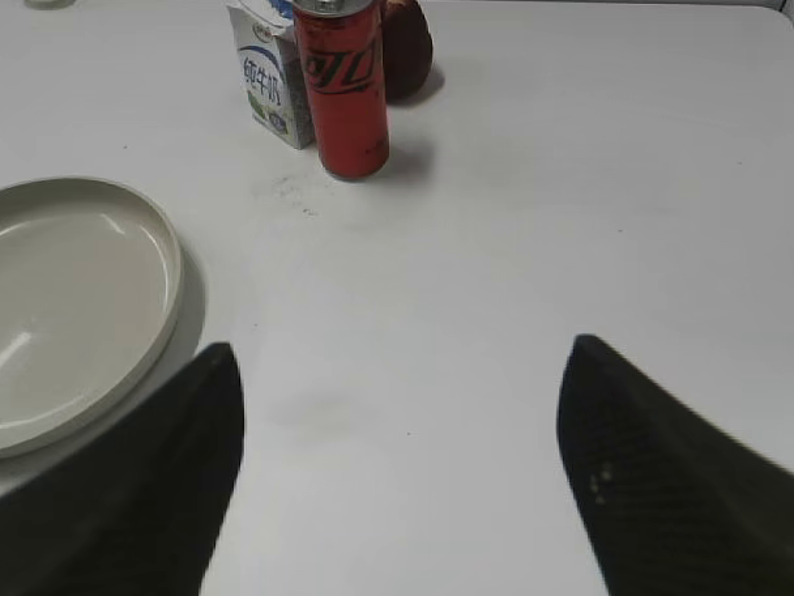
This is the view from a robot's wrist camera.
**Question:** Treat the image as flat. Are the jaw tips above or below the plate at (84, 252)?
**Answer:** Below.

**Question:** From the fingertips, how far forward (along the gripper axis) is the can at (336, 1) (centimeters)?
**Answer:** 32.7 cm.

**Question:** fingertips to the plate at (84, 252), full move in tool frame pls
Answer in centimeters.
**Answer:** Left: 22.0 cm / down: 11.2 cm / forward: 32.4 cm.

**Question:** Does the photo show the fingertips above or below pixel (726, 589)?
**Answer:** Above.

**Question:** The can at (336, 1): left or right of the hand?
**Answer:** Left.

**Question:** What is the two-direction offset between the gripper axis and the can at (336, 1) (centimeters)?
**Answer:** Left: 3.5 cm / up: 5.3 cm.

